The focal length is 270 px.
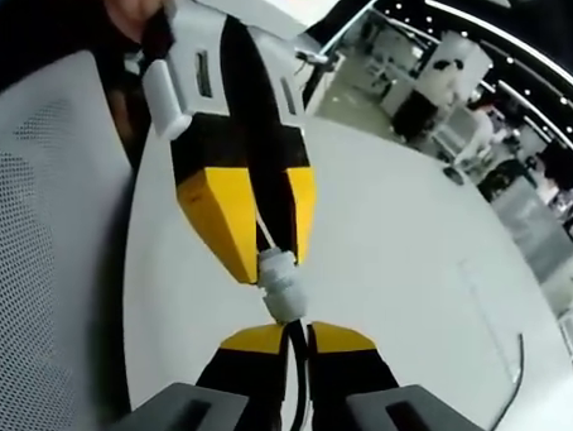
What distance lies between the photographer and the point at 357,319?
0.301m

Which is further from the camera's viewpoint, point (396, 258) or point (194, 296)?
point (396, 258)

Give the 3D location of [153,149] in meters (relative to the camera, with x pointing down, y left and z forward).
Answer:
(-0.091, 0.192, 0.342)

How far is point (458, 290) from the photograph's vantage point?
422 millimetres

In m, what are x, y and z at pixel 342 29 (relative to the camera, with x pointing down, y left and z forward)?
(-0.398, -0.122, 0.466)

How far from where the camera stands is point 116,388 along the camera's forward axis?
15.8 cm

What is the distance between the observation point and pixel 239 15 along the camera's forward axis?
4.10 inches

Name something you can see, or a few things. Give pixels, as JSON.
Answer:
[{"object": "black cable", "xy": [299, 386]}]

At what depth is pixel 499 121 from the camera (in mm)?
2538

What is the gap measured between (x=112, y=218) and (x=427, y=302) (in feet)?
1.481

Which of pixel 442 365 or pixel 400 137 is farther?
pixel 400 137

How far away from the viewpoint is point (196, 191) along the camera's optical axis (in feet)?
0.306

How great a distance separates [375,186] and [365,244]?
0.603 feet

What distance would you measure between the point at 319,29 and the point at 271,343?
0.677m

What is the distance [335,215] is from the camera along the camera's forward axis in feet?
1.360

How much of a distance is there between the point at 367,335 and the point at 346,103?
140.48 inches

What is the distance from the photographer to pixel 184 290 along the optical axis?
242mm
